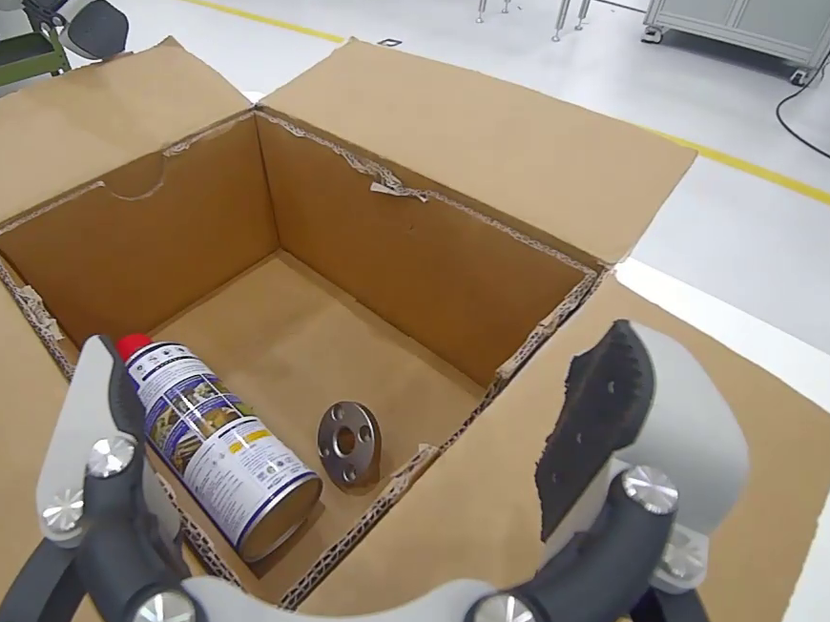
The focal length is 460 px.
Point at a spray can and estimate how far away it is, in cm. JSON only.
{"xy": [241, 474], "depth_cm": 26.9}
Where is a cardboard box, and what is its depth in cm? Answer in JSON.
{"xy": [352, 237], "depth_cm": 39.0}
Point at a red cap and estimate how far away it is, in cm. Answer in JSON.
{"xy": [135, 342], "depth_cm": 35.6}
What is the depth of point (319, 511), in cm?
31.7
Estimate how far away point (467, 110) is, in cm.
33.7
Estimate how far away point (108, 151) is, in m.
0.333
